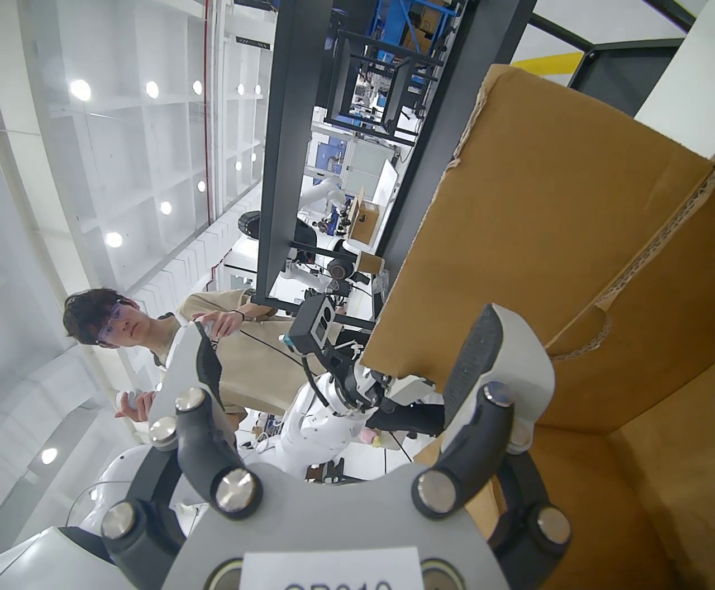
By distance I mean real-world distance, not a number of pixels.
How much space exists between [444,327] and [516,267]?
0.209 ft

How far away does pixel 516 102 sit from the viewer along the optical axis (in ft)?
0.414

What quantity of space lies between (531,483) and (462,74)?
675 mm

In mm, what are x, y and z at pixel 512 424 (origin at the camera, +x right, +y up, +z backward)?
(42, -34, -70)

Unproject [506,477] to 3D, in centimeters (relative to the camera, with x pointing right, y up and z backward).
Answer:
(4.4, -5.3, -7.5)

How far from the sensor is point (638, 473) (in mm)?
225

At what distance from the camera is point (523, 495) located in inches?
2.71

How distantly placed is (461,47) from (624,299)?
673mm

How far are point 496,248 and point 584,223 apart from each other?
0.048 m

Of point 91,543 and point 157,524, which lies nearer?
point 157,524

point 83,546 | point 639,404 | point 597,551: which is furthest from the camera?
point 83,546

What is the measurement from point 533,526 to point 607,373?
206 mm

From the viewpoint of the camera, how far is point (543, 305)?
0.579 feet

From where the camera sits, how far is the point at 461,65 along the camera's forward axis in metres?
0.532

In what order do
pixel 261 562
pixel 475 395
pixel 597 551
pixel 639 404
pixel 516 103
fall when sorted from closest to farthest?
pixel 261 562
pixel 475 395
pixel 516 103
pixel 597 551
pixel 639 404

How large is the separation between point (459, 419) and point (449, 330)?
0.432 feet

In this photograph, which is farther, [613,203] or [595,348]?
[595,348]

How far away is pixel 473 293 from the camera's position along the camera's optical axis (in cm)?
18.3

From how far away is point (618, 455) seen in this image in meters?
0.241

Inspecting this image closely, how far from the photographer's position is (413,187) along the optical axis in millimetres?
697

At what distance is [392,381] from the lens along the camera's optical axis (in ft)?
0.825

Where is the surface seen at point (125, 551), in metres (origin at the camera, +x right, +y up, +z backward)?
(-0.049, -0.056, -0.053)

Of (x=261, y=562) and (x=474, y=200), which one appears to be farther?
(x=474, y=200)
